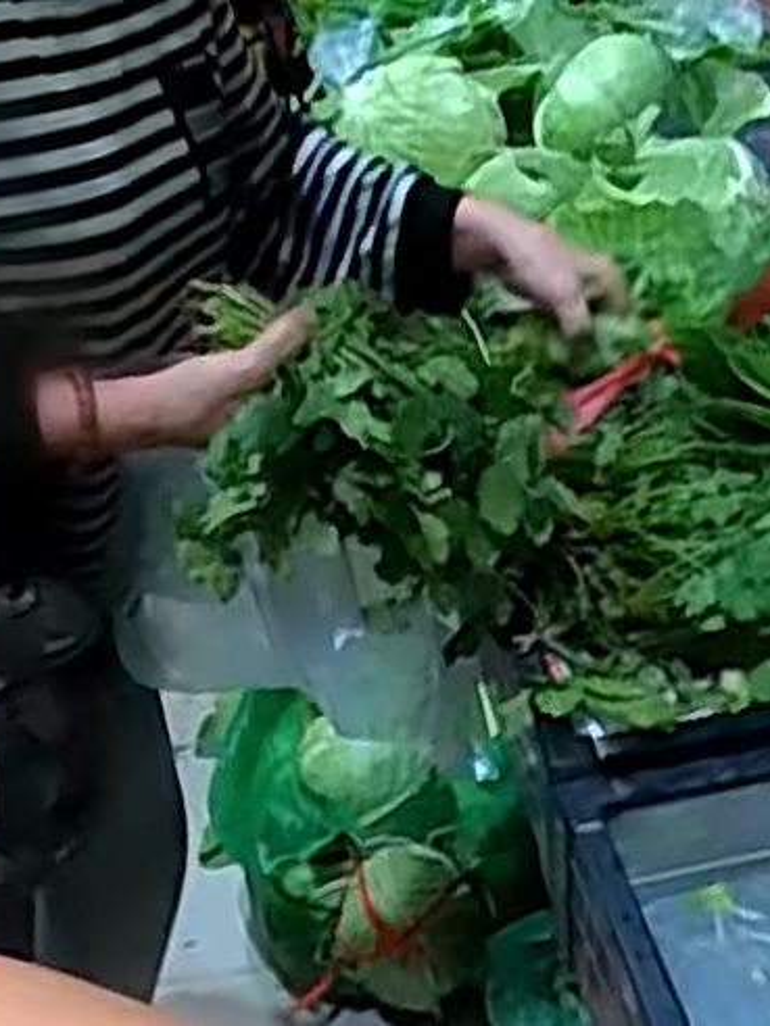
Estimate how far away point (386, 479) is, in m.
0.79
